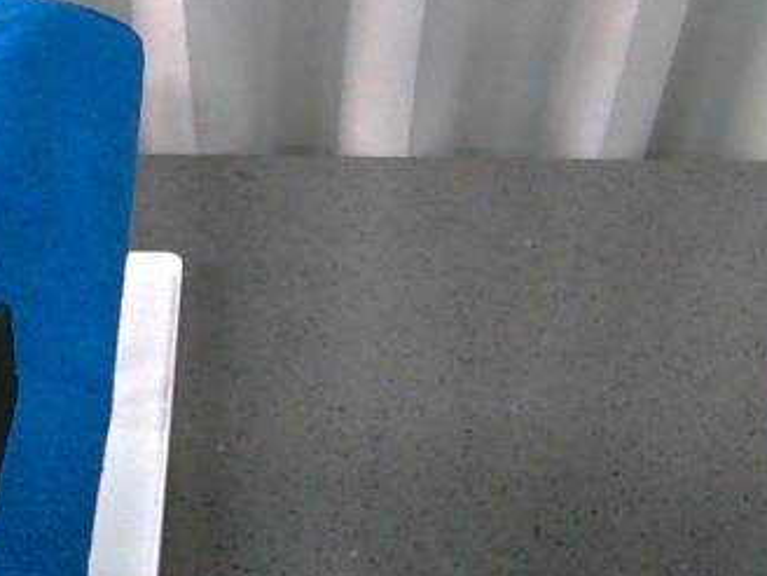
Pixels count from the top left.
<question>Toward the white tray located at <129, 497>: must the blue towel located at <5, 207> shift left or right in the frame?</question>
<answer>right</answer>
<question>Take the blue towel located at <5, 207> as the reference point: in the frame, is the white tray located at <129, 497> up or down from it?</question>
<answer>down</answer>
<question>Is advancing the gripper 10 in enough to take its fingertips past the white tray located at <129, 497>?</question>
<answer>yes</answer>
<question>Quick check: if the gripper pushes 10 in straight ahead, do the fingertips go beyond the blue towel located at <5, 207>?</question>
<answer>yes</answer>
